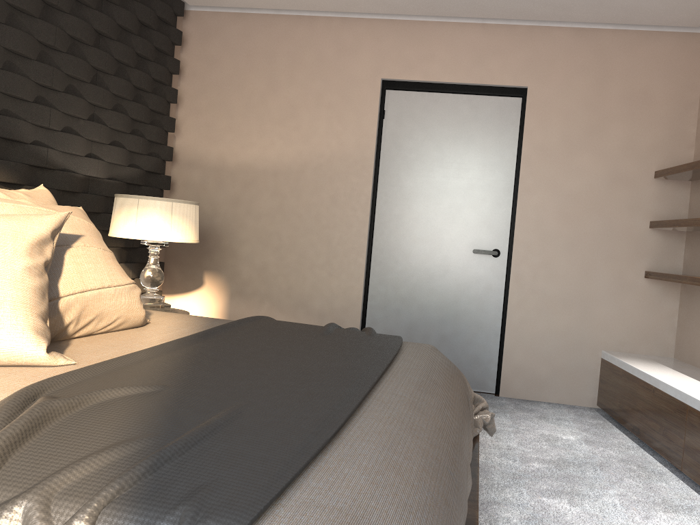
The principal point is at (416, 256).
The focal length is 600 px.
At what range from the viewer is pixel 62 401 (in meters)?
1.09

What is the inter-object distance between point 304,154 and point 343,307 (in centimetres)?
111

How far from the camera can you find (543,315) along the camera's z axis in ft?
13.2

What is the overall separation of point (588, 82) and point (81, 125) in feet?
10.1

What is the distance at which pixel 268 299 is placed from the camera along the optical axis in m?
4.26

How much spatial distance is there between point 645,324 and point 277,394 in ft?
10.4

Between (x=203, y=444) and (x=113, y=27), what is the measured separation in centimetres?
317

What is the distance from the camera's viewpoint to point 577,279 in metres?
4.00

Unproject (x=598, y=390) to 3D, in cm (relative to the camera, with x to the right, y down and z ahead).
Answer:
(121, 89, 398)

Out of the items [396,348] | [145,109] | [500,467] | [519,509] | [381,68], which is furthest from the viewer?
[381,68]

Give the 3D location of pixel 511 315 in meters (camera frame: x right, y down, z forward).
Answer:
(0.64, 0.40, 4.06)

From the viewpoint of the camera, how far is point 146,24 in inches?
148

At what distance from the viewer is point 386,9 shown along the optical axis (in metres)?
3.96

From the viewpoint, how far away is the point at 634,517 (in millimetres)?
2343

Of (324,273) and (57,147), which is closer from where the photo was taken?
(57,147)

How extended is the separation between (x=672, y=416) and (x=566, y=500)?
0.88m

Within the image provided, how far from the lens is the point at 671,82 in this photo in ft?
12.8

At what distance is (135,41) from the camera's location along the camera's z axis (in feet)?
12.0

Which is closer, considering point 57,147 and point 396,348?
point 396,348

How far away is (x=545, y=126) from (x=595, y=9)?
2.48 ft

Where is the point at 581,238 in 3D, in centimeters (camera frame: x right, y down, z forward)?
(110, -12, 399)

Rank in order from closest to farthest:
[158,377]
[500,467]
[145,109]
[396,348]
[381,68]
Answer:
[158,377], [396,348], [500,467], [145,109], [381,68]

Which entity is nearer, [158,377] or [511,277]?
[158,377]
